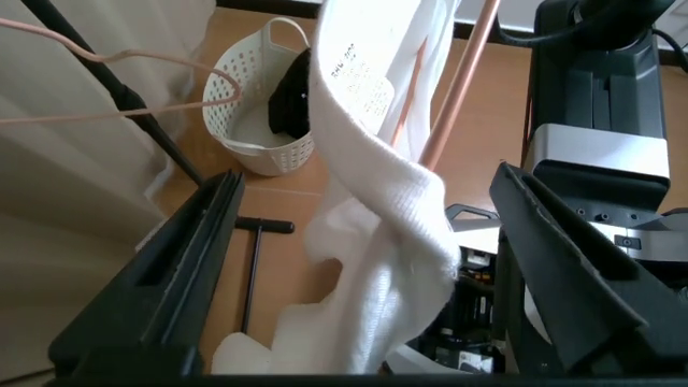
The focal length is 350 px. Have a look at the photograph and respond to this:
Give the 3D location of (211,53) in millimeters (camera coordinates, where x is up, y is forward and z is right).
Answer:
(603, 1501, -565)

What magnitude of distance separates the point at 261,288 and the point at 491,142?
1.078m

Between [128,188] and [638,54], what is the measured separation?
1201mm

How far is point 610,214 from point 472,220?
0.670 meters

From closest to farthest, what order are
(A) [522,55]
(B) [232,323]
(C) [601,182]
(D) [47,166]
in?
(C) [601,182]
(D) [47,166]
(B) [232,323]
(A) [522,55]

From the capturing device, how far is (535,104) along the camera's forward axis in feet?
1.483

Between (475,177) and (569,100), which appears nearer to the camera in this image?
(569,100)

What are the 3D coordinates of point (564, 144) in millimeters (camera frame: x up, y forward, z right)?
(58, 421, 271)

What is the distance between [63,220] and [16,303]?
20.4 centimetres

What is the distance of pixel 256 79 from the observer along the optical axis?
130.0 cm

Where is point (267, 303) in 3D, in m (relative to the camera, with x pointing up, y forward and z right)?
(-0.383, 1.201, -0.258)

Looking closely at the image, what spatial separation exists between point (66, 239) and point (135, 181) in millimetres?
314

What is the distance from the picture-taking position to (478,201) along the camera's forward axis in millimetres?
1360

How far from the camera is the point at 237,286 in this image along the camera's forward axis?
1214 millimetres

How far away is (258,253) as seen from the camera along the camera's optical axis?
4.092 feet

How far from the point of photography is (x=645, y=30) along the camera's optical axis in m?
0.432

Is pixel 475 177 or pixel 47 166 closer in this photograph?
pixel 47 166

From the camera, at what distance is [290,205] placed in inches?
51.83

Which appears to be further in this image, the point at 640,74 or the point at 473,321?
the point at 473,321

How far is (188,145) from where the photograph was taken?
4.516 feet

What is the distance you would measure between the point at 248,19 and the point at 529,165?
149.9 centimetres

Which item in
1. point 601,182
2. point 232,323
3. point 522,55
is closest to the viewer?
point 601,182

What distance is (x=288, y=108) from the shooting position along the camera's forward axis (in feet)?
3.959
